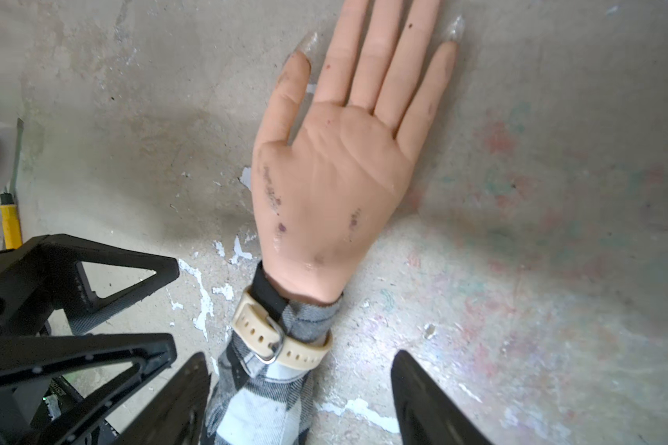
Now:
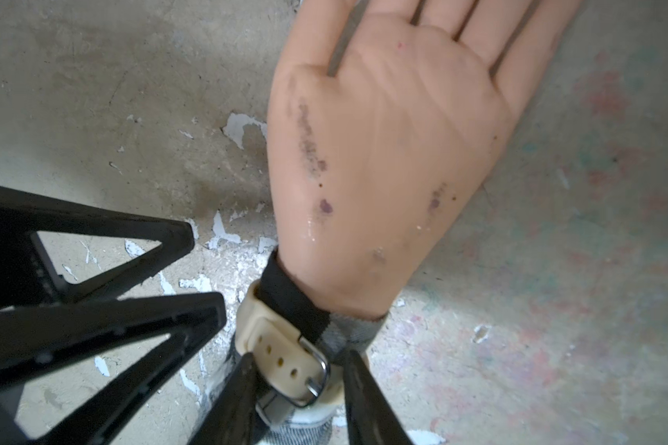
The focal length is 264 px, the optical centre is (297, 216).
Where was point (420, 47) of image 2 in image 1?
[344, 122]
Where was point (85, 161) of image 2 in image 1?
[155, 204]
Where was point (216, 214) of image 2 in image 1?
[236, 238]
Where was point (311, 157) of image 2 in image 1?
[271, 197]
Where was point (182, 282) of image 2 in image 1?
[214, 289]
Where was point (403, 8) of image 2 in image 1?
[334, 96]
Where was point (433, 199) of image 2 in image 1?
[352, 219]
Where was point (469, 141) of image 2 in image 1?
[381, 180]
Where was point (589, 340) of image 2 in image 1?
[519, 336]
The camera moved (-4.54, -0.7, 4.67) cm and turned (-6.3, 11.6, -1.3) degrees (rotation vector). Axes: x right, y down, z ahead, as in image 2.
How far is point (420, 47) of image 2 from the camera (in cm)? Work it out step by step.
Match in image 1: (344, 122)
Lens distortion: small, but non-square pixels can throw off triangulation
Depth ≈ 9.3 cm
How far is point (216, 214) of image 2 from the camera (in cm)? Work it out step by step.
Match in image 1: (236, 238)
Lens distortion: small
With the camera's turn undone = (236, 238) rotated by (6.3, -11.6, 1.3) degrees = (176, 207)
Parallax in x = 176 − 216 = -40 px
Pixels from centre = 176 − 297 = -121 px
Depth = (focal length × move right − pixels from centre × move ahead) / parallax = (264 × (-4.54) − (-121) × 4.67) / (-40) = (-1198.56 − (-565.07)) / (-40) = -633.49 / (-40) = 15.8 cm
